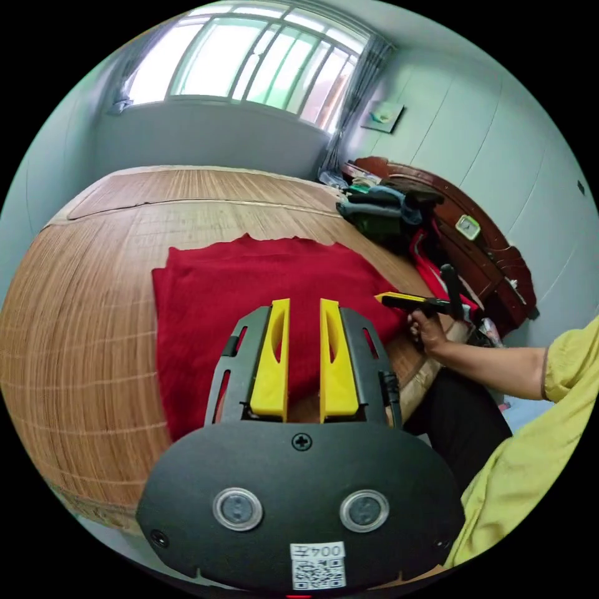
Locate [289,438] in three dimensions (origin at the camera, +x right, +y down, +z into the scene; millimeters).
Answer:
(-3, 42, 46)

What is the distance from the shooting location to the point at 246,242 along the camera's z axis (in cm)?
45.9

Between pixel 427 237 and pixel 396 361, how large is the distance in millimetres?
1106

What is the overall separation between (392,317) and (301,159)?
2590mm

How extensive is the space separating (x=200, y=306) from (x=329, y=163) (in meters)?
2.77

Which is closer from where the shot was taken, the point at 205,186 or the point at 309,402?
the point at 309,402

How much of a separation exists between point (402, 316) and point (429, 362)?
17.1 centimetres

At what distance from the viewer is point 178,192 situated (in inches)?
23.86

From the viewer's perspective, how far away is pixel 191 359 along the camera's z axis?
212mm

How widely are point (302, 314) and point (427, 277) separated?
37.54 inches

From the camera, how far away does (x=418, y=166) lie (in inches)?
50.54

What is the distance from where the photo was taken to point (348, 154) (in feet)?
6.49

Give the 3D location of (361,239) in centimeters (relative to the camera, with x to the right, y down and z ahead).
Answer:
(33.1, -36.1, 88.8)

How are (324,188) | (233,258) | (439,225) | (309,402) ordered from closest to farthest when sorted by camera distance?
(309,402) < (233,258) < (439,225) < (324,188)

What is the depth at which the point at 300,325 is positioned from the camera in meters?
0.31

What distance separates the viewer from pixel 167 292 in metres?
0.26

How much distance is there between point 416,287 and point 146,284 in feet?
3.31

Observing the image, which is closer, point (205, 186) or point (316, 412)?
point (316, 412)

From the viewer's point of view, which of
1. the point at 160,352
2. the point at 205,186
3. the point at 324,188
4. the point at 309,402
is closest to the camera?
the point at 160,352

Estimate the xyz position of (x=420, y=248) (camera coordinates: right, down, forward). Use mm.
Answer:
(821, -389, 1004)

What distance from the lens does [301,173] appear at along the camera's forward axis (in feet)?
6.96

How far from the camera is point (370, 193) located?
926 millimetres

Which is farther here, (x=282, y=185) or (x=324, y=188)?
(x=324, y=188)
